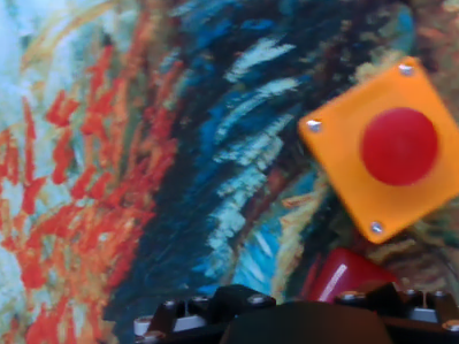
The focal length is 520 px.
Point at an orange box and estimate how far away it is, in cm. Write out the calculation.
Position in the image: (387, 206)
Endpoints: (353, 88), (429, 212)
Apparent span = √((429 − 353)² + (212 − 88)²) = 145 px
Actual span ≈ 7.7 cm
Distance = focal length × actual span / apparent span = 520 × 7.7 / 145 = 27.6 cm
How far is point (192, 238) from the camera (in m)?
0.332
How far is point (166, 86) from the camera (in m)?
0.337
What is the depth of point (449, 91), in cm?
34.3
